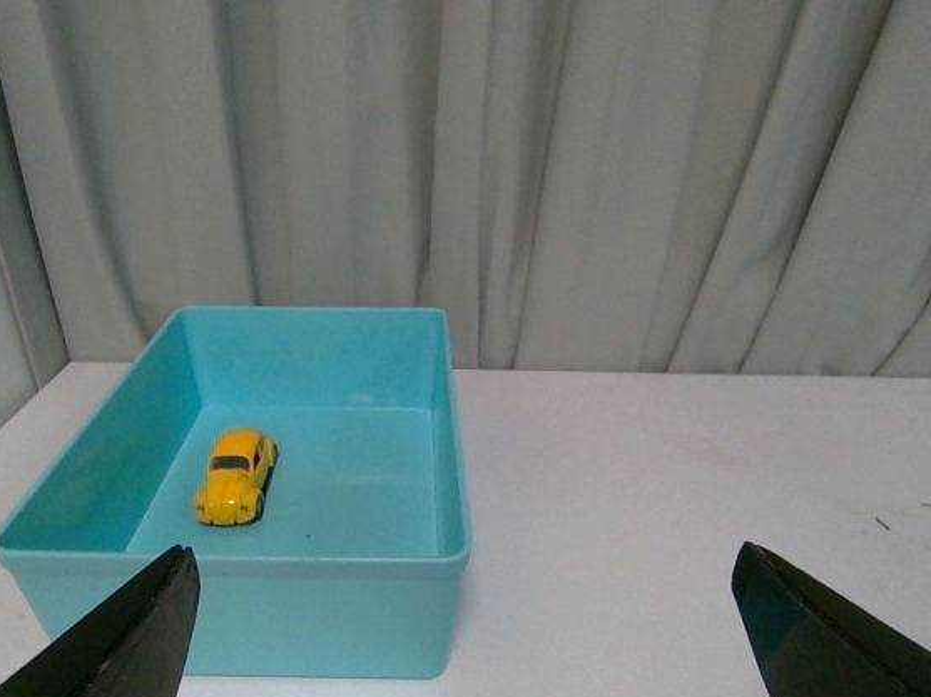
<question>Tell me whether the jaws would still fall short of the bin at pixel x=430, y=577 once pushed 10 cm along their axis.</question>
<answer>yes</answer>
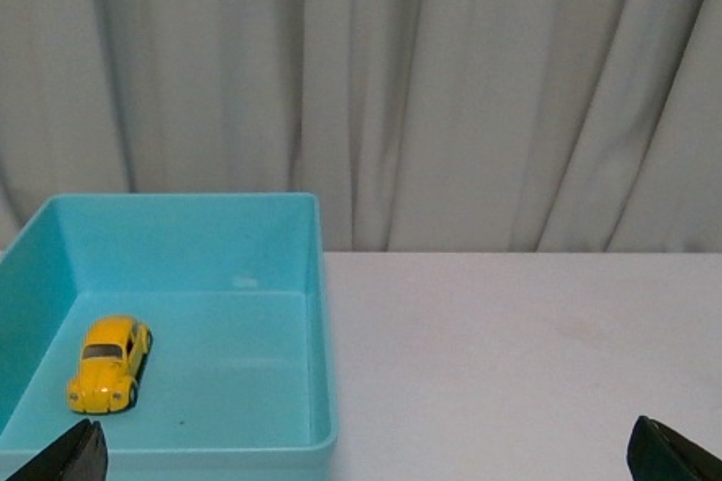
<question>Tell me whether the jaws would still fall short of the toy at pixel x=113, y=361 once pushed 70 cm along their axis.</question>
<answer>no</answer>
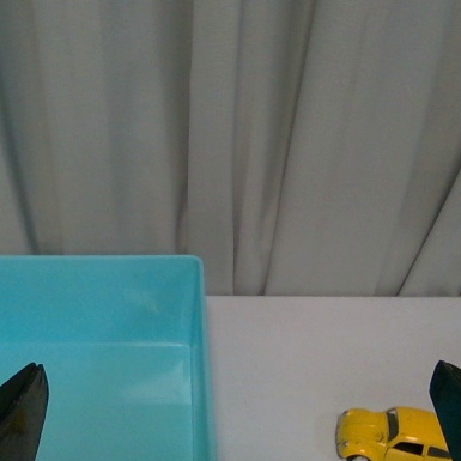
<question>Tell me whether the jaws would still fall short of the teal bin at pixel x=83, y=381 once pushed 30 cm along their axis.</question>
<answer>no</answer>
